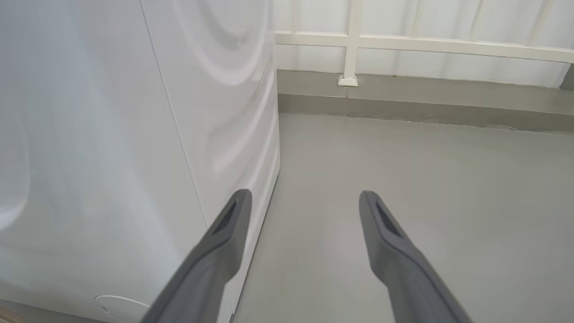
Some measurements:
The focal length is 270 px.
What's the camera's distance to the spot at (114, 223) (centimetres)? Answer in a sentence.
The z-distance from the camera to the spot at (114, 223) is 22.3 cm.

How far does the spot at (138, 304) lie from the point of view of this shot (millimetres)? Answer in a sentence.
The camera sees the spot at (138, 304) at a depth of 324 mm.

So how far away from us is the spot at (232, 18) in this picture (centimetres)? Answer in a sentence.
From the viewpoint of this photo, the spot at (232, 18) is 29.4 cm away.

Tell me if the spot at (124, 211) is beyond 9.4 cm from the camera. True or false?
true

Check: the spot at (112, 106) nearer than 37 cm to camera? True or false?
true

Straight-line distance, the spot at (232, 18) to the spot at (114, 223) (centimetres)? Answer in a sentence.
Taking depth into account, the spot at (232, 18) and the spot at (114, 223) are 23.1 cm apart.

